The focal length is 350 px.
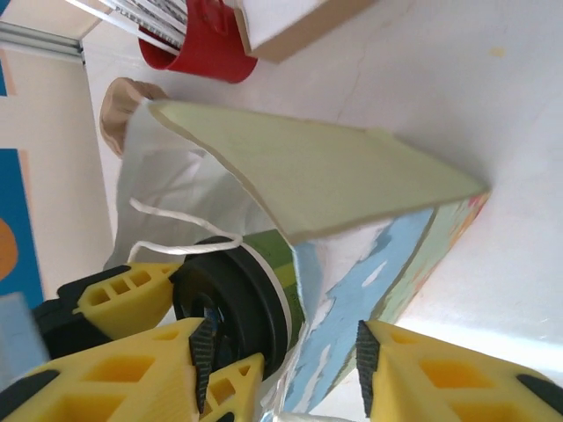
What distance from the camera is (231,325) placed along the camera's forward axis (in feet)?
0.57

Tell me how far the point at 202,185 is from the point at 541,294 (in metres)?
0.29

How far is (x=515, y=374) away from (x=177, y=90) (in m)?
0.58

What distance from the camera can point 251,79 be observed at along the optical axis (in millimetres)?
461

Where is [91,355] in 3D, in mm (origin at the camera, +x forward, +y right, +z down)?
(70, -38, 29)

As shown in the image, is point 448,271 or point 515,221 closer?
point 515,221

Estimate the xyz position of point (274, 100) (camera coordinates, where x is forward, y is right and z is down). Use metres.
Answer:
(0.440, -0.006, -0.141)

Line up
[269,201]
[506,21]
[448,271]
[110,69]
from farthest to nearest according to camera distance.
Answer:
1. [110,69]
2. [448,271]
3. [506,21]
4. [269,201]

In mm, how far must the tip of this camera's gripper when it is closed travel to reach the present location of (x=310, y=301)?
33

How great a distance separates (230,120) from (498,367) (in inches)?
5.92

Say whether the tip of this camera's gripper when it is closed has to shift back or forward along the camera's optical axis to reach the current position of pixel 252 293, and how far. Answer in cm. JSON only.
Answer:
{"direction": "forward", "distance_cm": 8.2}

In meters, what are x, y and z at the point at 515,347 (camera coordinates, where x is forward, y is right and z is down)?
(0.308, 0.212, 0.123)

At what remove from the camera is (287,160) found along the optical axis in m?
0.16

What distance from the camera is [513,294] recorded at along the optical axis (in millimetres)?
304

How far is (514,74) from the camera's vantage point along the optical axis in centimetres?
28.4

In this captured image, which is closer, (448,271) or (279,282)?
(279,282)

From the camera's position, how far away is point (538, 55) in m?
0.27

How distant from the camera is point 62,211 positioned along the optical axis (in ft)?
2.52

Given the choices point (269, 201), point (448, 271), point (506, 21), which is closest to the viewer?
point (269, 201)

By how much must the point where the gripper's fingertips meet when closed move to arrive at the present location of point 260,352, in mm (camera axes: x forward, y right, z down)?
(84, -11, 40)

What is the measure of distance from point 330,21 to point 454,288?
0.30 metres

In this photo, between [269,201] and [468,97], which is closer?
[269,201]

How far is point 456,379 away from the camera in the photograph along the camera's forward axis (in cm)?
7.1

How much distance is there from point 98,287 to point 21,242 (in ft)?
2.21

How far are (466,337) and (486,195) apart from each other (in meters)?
0.14

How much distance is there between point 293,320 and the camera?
179mm

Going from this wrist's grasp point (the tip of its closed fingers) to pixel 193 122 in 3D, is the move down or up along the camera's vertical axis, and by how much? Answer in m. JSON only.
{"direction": "up", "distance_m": 0.074}
